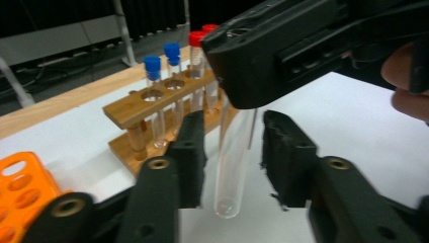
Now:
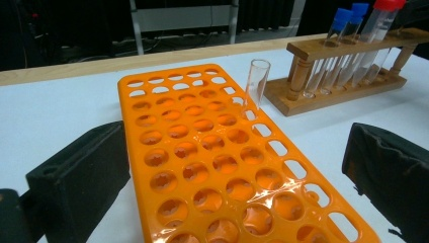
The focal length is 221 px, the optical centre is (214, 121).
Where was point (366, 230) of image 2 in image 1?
out of view
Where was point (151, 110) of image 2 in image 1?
out of view
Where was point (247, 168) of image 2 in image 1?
out of view
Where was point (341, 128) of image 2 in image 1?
hidden
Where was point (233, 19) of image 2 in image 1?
[123, 29]
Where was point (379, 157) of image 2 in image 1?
on the gripper
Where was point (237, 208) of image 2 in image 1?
out of view
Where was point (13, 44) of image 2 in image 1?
out of view
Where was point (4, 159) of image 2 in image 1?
out of view
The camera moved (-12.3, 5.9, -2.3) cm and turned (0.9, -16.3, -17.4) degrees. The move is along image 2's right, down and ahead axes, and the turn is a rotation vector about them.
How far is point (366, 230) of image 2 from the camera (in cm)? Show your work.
In image 1: out of view, so can't triangulate
Depth by eye ≈ 12.7 cm
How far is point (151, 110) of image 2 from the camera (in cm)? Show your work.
In image 1: out of view, so can't triangulate
Depth by eye ≈ 20.4 cm
